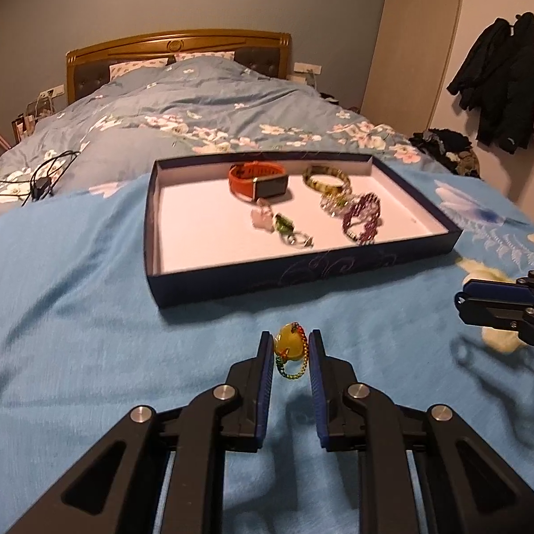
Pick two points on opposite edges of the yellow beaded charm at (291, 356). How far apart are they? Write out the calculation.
True size ~ 2.7 cm
Opposite edges: (289, 323), (293, 380)
Size in pixels = sqrt((293 - 289)**2 + (380 - 323)**2) = 57 px
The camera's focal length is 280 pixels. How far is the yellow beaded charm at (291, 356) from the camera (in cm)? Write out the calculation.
Distance = focal length * true size / size in pixels = 280 * 2.7 / 57 = 13.3 cm
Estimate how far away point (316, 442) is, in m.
0.12
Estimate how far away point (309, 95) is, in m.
1.17
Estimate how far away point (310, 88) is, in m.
1.36
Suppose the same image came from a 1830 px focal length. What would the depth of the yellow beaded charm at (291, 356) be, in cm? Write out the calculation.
Distance = focal length * true size / size in pixels = 1830 * 2.7 / 57 = 86.7 cm
